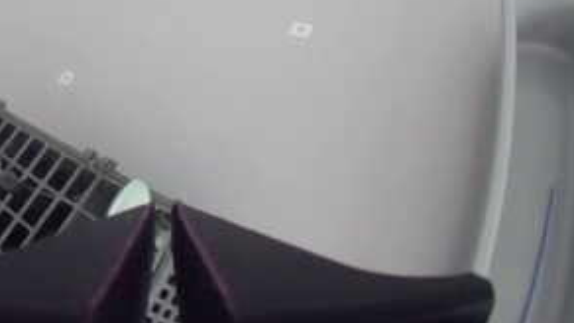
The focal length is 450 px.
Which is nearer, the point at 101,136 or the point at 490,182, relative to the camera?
the point at 490,182

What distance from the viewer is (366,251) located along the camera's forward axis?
0.921 feet

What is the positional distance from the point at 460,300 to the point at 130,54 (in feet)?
1.335

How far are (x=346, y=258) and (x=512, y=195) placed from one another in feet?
0.392

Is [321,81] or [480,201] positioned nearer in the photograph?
[480,201]

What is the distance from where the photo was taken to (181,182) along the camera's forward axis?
1.068 ft

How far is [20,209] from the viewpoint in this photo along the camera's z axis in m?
0.177

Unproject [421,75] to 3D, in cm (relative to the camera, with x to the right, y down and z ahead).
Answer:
(10.7, -6.2, 33.5)

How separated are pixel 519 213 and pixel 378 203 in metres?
0.100

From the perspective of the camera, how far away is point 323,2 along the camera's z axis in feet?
1.277

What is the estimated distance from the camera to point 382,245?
281 mm

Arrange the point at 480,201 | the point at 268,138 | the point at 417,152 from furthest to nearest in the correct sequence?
the point at 268,138
the point at 417,152
the point at 480,201

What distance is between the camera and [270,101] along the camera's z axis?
0.348 metres

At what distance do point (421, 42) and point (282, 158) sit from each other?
151 millimetres

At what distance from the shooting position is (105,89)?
15.11 inches

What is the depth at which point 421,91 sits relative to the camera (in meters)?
0.328

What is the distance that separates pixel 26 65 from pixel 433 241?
43.6cm

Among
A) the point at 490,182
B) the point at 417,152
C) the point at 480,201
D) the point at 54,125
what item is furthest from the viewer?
the point at 54,125

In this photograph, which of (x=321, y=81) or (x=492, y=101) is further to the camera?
(x=321, y=81)

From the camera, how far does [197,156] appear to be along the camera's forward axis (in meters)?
0.333

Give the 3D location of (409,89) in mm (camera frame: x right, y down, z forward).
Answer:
(95, -51, 331)

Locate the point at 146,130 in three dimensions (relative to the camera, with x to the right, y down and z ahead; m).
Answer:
(-0.114, -0.024, 0.352)

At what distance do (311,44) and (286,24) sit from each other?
0.114ft
